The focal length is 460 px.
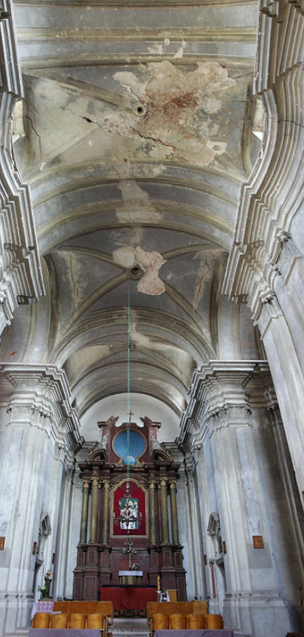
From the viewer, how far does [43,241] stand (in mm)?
10645

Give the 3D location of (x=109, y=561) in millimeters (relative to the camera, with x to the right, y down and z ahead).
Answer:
(-1667, 9290, 18120)

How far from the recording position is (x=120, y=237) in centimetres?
1248

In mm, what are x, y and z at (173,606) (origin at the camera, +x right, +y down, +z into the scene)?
(457, 6514, 10858)

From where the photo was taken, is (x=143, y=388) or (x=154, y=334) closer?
(x=154, y=334)

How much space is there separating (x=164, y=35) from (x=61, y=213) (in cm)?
451

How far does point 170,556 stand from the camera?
17.9 meters

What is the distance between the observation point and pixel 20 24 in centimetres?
744

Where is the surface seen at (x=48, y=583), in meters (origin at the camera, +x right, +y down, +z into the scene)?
(-2.79, 7.04, 12.52)

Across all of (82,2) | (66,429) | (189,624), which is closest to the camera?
(82,2)

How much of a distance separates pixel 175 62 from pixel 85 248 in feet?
18.7

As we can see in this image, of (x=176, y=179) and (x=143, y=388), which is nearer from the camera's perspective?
(x=176, y=179)

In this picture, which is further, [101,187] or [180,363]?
[180,363]

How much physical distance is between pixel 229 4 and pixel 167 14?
1043 mm

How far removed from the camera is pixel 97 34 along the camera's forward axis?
780 cm

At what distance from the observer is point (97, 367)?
18603 mm

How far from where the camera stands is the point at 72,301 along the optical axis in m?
13.9

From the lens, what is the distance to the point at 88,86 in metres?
8.64

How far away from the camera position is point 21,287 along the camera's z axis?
9365mm

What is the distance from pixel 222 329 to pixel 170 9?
8701 mm

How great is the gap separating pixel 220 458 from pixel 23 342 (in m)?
6.42

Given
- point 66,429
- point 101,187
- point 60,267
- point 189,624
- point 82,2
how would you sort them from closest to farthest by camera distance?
point 82,2 → point 189,624 → point 101,187 → point 60,267 → point 66,429

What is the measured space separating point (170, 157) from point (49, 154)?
2.69 metres
